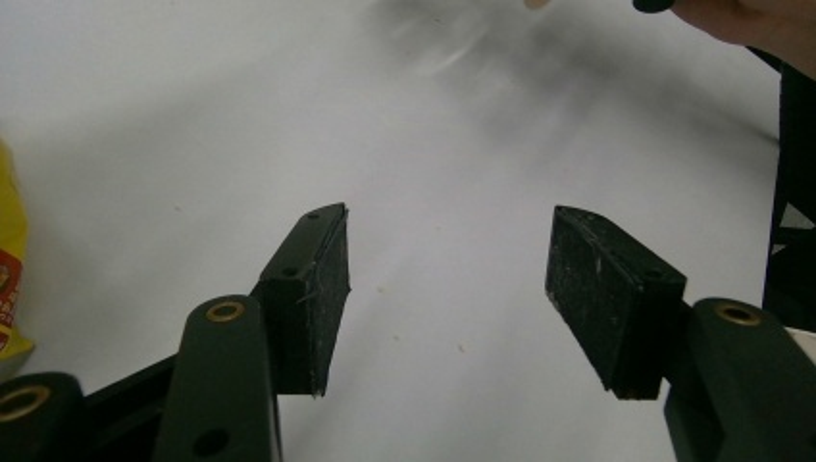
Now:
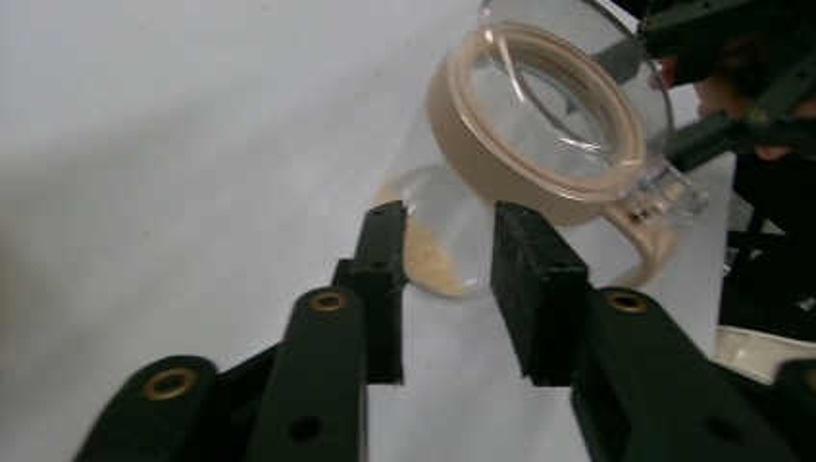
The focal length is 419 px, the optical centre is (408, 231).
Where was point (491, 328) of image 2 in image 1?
[526, 313]
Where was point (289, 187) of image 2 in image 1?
[319, 164]
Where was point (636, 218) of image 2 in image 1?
moved
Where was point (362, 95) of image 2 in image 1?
[393, 72]
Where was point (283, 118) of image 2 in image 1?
[313, 94]
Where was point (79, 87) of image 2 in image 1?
[111, 60]
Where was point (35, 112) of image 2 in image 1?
[68, 84]
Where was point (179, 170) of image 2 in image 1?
[209, 144]
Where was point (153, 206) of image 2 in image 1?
[183, 180]
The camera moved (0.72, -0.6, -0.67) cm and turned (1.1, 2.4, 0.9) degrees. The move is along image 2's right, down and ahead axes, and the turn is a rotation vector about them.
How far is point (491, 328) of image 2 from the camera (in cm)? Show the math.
Same point in image 1: (526, 313)
Lens distortion: small
Without the rotation = (526, 313) rotated by (-1.1, -2.4, -0.9) degrees = (509, 319)
Disparity in x = 509 − 491 = 18 px
Pixels from centre = 509 − 408 = 101 px
Depth = (focal length × move right − pixels from centre × move ahead) / disparity = (419 × 0.72 − 101 × (-0.67)) / 18 = (301.68 − (-67.67)) / 18 = 369.35 / 18 = 20.5 cm
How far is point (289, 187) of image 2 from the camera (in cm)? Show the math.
Same point in image 1: (319, 164)
Lens distortion: small
Without the rotation = (319, 164) rotated by (-1.1, -2.4, -0.9) degrees = (300, 173)
Disparity in y = 173 − 187 = -14 px
Pixels from centre = 173 − 231 = -58 px
Depth = (focal length × move down − pixels from centre × move ahead) / disparity = (419 × (-0.6) − (-58) × (-0.67)) / (-14) = (-251.4 − 38.86) / (-14) = -290.26 / (-14) = 20.7 cm
